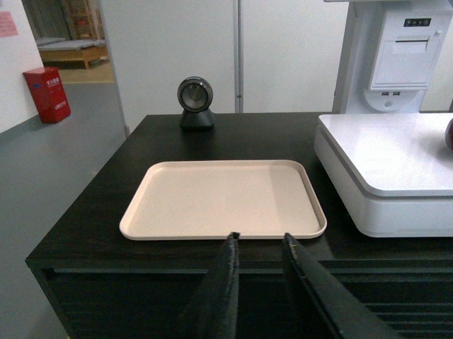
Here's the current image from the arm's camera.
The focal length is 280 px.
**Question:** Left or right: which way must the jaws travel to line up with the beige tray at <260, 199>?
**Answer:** right

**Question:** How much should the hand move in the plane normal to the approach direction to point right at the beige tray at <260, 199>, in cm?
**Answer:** 4.0 to the right, 20.8 down

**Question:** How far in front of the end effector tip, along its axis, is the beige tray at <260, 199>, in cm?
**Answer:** 31.3

